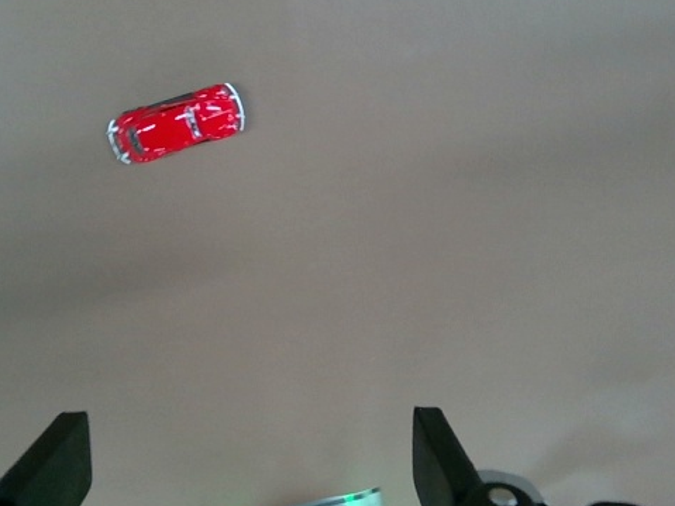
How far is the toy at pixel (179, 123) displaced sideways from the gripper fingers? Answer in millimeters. left by 82
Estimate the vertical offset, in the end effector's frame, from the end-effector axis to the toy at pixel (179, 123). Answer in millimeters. up by 111
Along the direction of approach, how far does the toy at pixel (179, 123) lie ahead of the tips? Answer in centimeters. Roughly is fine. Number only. 30
